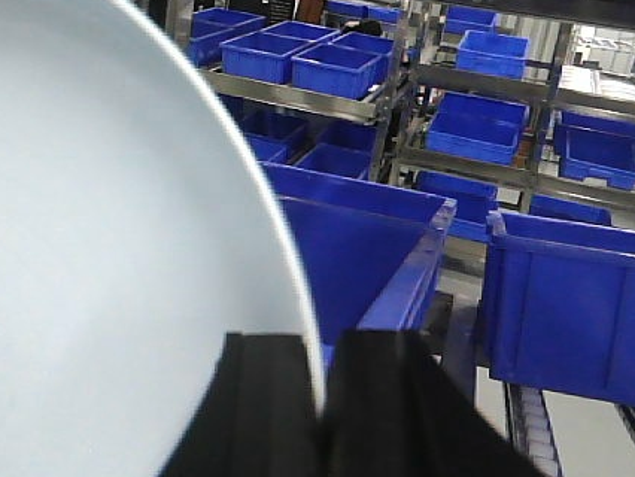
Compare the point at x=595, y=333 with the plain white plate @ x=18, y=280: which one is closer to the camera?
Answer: The plain white plate @ x=18, y=280.
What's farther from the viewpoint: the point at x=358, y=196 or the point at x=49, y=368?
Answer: The point at x=358, y=196.
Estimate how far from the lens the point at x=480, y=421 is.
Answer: Approx. 3.7 inches.
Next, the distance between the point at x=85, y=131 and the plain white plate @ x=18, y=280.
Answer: Approx. 1.5 inches.
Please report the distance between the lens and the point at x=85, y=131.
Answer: Approx. 6.4 inches.
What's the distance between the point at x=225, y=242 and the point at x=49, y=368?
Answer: Approx. 2.1 inches.
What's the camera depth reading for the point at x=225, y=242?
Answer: Approx. 6.0 inches.
